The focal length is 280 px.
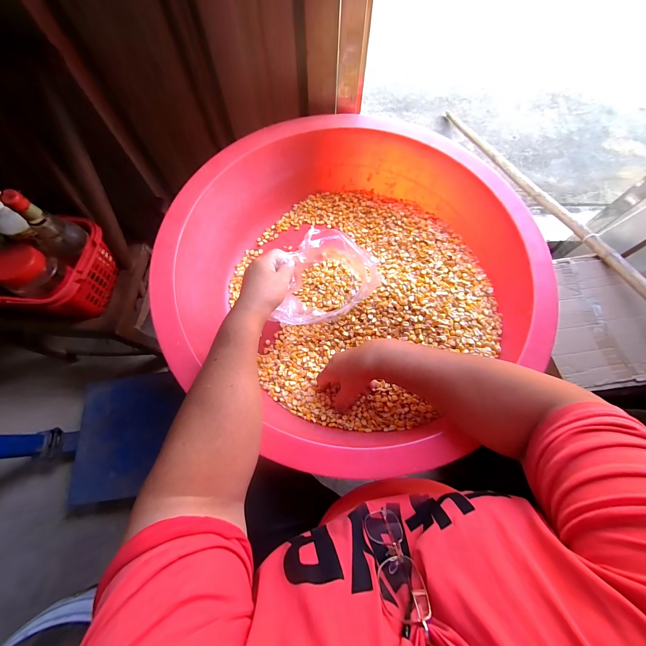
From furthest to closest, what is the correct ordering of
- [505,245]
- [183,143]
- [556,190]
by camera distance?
[556,190]
[183,143]
[505,245]

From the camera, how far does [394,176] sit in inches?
22.77

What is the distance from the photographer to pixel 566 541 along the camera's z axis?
0.683 feet

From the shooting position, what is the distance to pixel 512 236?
0.46m

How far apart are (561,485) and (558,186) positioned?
1.31 m

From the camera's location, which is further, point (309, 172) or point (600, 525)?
point (309, 172)

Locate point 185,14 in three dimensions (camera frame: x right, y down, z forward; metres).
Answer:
(-0.220, -0.492, 0.441)

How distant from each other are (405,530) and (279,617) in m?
0.16

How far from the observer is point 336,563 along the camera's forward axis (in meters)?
0.24

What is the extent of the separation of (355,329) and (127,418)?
684 mm

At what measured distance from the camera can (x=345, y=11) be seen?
407 millimetres

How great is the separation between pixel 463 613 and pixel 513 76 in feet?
5.96

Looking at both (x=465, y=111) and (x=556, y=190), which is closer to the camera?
(x=556, y=190)

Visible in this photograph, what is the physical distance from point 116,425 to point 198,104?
0.79m

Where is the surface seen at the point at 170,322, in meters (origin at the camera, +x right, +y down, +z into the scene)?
(-0.211, 0.000, 0.384)

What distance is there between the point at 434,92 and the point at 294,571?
5.721ft

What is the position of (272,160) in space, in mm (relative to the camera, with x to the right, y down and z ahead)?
(-95, -303, 515)

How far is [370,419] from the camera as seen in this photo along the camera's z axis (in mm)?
426

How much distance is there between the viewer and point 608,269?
64.1 cm

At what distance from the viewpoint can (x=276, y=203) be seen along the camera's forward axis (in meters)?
0.59

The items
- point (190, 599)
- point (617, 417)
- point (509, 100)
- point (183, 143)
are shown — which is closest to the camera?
point (190, 599)

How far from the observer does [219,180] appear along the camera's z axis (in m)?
0.47

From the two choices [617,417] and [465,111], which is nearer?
[617,417]
